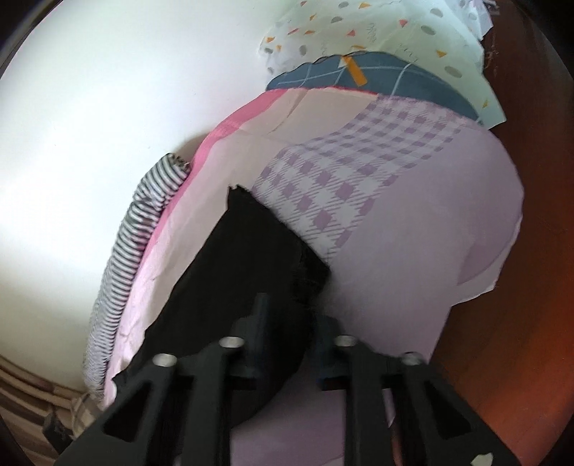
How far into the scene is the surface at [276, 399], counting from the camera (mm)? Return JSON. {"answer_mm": 111}
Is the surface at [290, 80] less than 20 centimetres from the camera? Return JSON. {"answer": false}
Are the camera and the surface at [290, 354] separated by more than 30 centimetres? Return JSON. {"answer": false}
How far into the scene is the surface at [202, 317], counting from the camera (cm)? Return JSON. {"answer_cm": 19.0}
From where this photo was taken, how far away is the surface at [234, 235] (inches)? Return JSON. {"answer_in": 8.0}
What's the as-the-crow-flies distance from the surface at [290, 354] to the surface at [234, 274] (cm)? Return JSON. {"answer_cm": 9.2}
